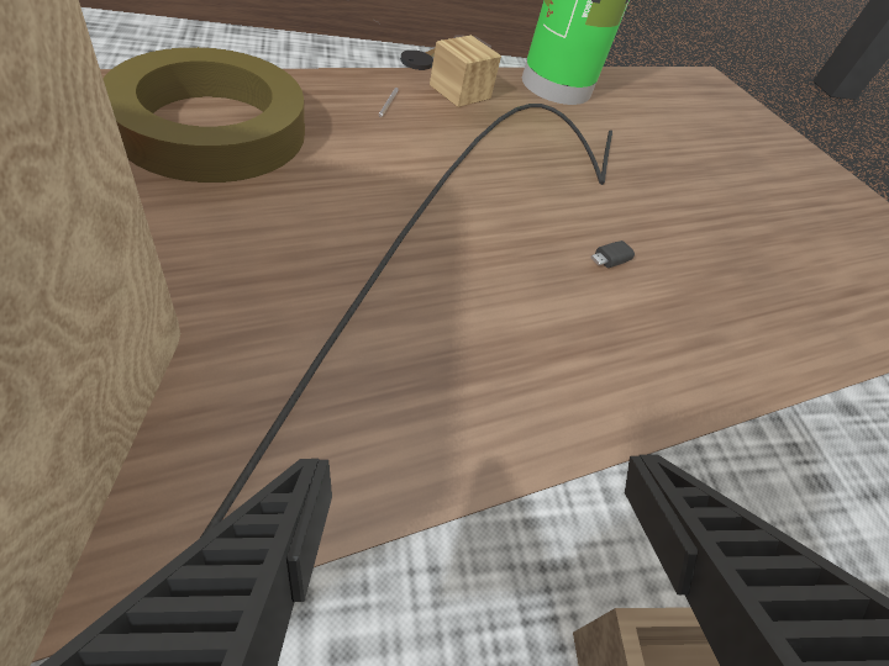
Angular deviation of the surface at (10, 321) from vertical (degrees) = 0
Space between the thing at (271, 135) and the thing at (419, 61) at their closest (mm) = 120
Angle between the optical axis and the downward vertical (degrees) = 41
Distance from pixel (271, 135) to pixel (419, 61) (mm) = 192
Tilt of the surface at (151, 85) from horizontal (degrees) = 90
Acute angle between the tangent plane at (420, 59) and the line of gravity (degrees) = 88
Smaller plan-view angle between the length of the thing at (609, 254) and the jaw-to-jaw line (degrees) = 30
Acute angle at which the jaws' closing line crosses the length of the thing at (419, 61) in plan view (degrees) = 69
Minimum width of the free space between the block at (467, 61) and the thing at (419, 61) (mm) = 23
